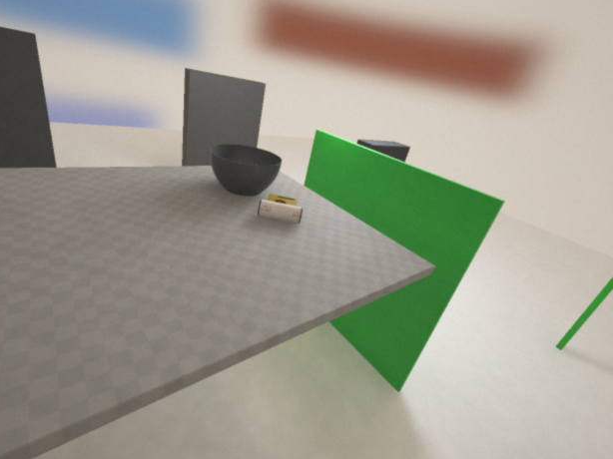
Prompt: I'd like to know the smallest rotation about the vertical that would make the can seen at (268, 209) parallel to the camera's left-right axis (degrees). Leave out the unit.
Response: 0

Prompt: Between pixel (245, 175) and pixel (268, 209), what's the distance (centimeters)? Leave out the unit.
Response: 15.2

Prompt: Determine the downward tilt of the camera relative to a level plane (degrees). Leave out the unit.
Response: 27

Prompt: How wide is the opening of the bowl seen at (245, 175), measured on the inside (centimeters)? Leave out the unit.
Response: 25.0

